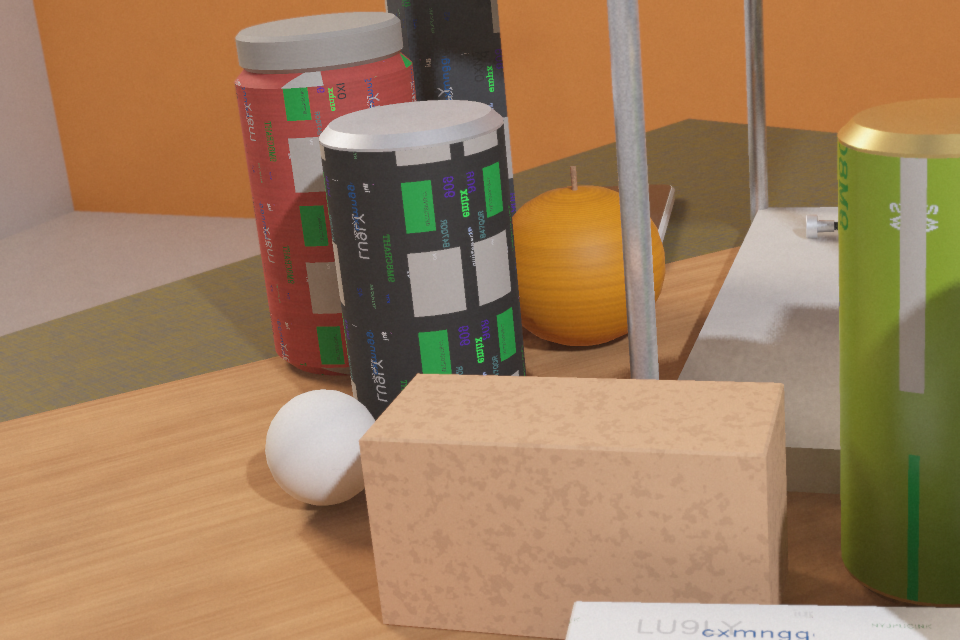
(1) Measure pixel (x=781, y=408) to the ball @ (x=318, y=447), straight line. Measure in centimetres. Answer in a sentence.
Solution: Going straight from pixel (x=781, y=408) to the ball @ (x=318, y=447) covers 15.7 centimetres.
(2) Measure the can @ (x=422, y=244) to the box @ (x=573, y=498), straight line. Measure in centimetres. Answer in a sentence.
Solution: Going straight from the can @ (x=422, y=244) to the box @ (x=573, y=498) covers 13.5 centimetres.
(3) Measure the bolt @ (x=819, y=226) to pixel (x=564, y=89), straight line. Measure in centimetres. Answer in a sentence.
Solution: Going straight from the bolt @ (x=819, y=226) to pixel (x=564, y=89) covers 294.5 centimetres.
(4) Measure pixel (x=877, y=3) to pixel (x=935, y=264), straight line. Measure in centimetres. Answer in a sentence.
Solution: Going straight from pixel (x=877, y=3) to pixel (x=935, y=264) covers 298.6 centimetres.
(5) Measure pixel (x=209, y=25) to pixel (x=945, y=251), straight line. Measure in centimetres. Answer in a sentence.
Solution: Going straight from pixel (x=209, y=25) to pixel (x=945, y=251) covers 384.0 centimetres.
